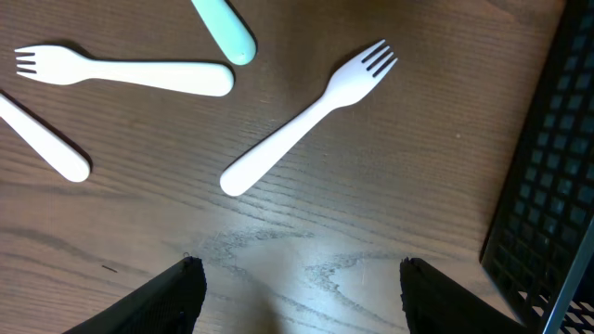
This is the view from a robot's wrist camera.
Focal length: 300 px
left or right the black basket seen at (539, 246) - right
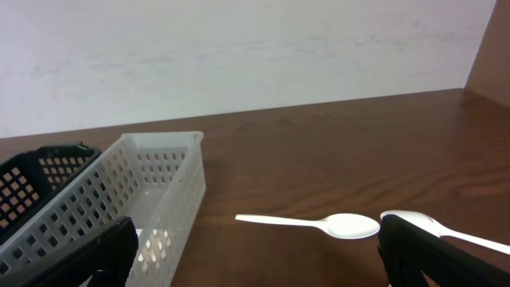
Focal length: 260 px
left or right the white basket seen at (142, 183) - left
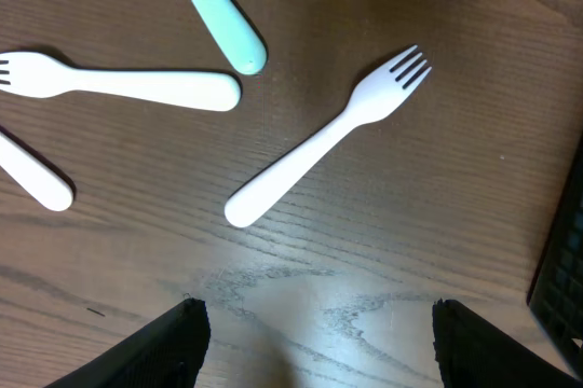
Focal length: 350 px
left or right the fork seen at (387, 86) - right
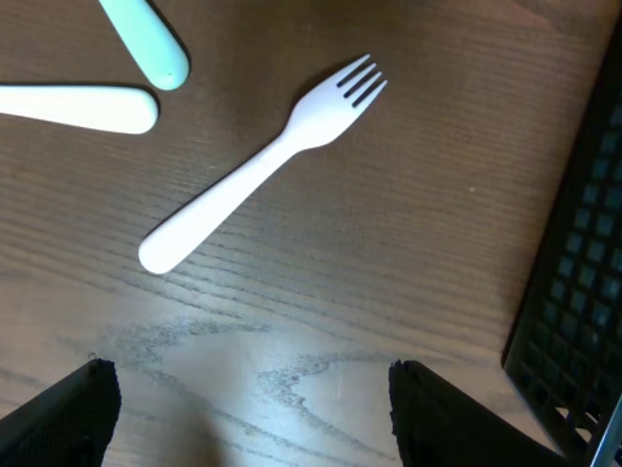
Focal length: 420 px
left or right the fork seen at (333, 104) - right
